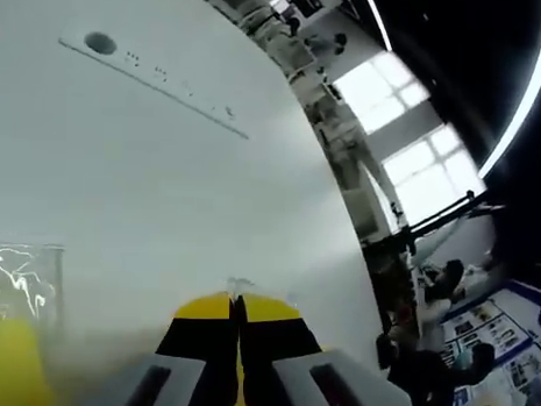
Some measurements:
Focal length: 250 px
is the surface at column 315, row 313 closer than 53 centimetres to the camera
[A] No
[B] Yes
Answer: B
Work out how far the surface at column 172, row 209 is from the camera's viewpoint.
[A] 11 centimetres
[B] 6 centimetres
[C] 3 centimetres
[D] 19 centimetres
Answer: D
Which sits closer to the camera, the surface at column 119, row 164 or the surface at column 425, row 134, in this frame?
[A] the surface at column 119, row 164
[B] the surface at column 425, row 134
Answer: A
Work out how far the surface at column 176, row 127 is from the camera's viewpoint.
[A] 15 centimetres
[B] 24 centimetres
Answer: B
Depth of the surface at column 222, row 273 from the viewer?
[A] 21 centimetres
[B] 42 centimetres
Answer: A
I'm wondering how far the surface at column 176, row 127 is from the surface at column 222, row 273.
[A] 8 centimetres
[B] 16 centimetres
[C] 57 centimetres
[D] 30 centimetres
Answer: B
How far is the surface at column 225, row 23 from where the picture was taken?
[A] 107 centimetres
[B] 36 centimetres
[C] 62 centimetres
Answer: C
